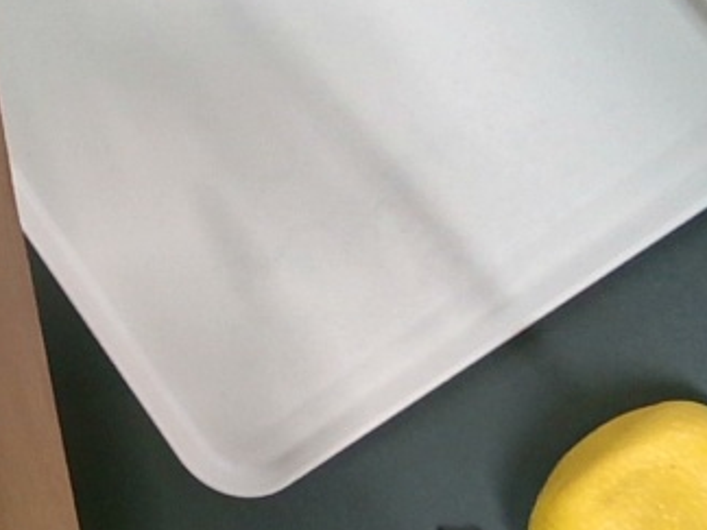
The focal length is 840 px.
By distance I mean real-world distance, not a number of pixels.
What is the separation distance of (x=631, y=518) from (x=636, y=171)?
0.393 feet

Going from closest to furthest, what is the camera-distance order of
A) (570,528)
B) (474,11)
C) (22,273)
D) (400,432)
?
(22,273) → (570,528) → (474,11) → (400,432)

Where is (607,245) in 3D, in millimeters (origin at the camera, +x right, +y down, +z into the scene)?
(91, -7, 321)

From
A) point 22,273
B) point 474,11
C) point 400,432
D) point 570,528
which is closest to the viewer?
point 22,273

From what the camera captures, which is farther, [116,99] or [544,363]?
[116,99]

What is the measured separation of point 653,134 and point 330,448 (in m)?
0.171

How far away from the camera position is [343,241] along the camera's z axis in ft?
1.121

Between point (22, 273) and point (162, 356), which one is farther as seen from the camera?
point (162, 356)

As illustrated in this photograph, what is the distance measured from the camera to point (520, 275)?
12.95 inches

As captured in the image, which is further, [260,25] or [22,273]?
[260,25]

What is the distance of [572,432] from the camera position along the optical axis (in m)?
0.334

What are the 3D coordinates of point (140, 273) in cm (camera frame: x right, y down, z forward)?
(-9.4, 0.4, 36.3)

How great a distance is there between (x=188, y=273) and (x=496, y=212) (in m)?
0.130

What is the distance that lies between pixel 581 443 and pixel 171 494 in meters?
0.177

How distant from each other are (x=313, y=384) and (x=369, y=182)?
0.286ft

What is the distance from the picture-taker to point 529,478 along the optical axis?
1.113ft

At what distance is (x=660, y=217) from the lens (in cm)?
31.6

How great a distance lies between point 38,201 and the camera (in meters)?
0.369

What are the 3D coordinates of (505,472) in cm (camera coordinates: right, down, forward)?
(5.8, 8.1, 34.1)

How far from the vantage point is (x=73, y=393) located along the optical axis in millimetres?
380

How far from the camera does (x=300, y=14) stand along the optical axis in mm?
334

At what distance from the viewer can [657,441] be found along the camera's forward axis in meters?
0.294

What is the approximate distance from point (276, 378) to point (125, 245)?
8.9cm
